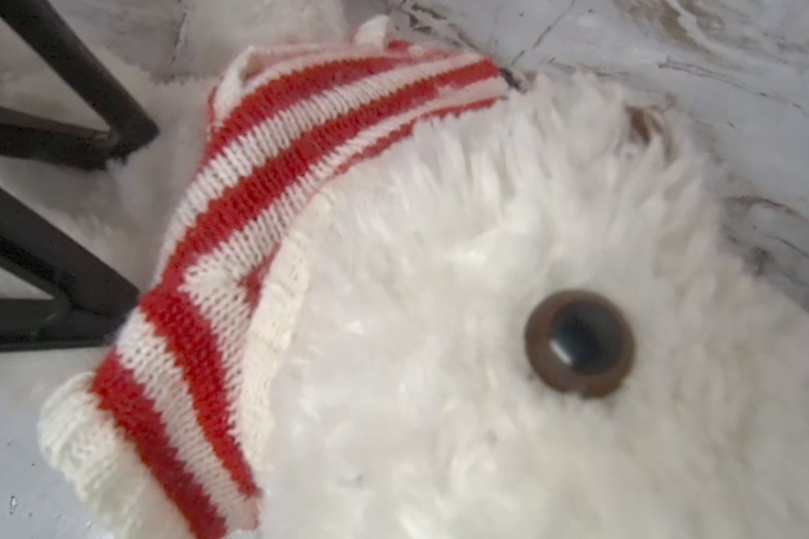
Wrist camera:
(1) To get the dark eye more centred, should the arm rotate the camera a bit left?
1) yes
2) no
Solution: 2)
(2) Is the dark eye lost if only the left half of the frame is kept?
1) yes
2) no
Solution: 1)
